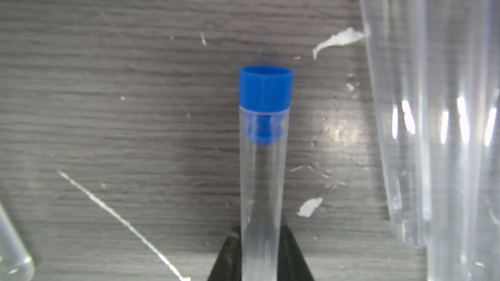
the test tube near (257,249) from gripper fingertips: 0.4 inches
